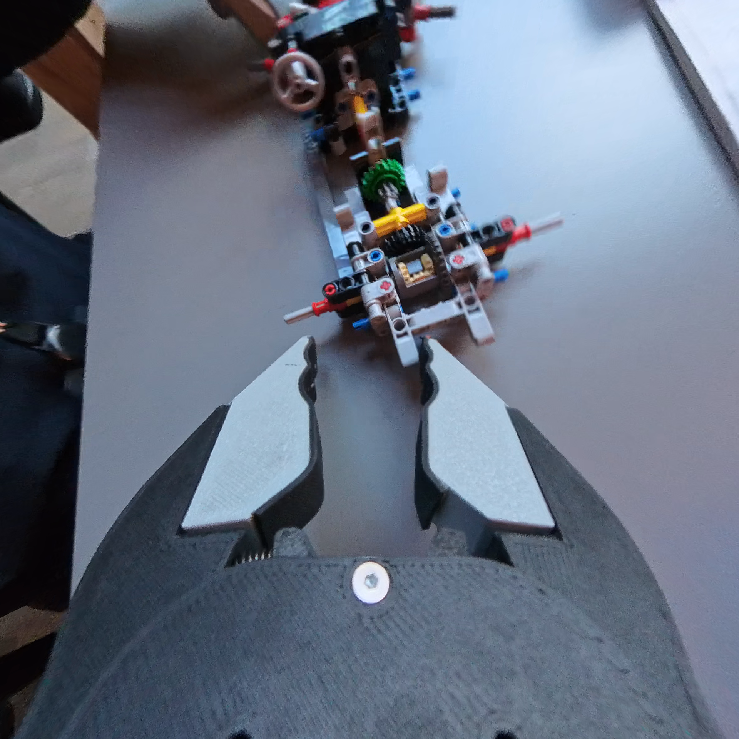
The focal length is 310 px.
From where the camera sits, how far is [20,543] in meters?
0.201

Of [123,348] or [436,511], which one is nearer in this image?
[436,511]

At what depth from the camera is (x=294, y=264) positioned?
0.181 meters

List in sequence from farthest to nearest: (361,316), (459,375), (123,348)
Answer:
1. (123,348)
2. (361,316)
3. (459,375)

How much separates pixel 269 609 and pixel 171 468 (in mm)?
43

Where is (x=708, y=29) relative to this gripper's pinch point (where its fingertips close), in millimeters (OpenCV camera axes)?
(169, -156, 2)

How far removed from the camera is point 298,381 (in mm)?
103

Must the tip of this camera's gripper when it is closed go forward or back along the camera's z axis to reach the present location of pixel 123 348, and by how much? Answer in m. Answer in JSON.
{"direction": "forward", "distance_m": 0.040}

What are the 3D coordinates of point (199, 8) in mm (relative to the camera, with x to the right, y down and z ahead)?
(-137, -292, 251)

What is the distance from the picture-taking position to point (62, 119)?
1.365 metres

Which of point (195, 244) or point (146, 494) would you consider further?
point (195, 244)

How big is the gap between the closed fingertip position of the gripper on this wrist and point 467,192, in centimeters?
9.9

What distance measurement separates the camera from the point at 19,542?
201 mm

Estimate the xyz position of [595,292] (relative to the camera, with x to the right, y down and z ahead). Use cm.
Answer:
(10.5, -3.6, 14.4)

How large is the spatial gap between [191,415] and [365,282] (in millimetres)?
122

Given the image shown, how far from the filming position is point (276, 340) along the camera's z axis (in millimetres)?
173

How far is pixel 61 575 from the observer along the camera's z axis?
0.235 metres

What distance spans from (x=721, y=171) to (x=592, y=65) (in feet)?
0.290

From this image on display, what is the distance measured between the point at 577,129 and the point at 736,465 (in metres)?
0.172

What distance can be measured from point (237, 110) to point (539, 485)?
28.6 centimetres

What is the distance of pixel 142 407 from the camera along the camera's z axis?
181mm

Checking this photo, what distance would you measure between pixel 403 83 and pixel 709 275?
0.194 meters

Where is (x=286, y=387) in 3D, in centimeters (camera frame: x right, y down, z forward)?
(-2.7, 0.6, 10.0)

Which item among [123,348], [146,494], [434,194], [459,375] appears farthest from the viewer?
[123,348]

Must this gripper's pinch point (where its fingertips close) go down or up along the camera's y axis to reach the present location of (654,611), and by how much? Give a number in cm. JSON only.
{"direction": "down", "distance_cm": 5.3}

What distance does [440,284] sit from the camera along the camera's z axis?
0.141 meters

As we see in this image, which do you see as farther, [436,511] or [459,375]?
[459,375]
